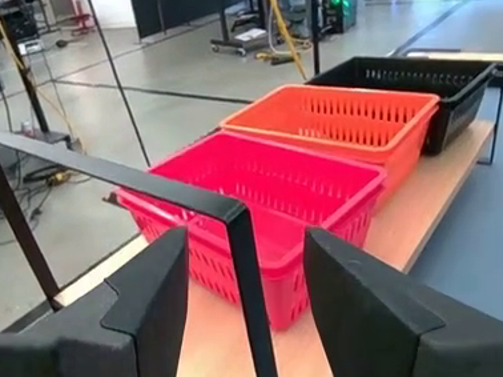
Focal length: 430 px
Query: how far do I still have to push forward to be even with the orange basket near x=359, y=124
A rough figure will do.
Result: 13 in
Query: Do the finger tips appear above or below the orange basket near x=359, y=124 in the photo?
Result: below
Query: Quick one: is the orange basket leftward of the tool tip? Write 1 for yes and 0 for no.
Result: 0
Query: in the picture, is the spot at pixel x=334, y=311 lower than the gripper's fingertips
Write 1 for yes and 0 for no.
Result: 1
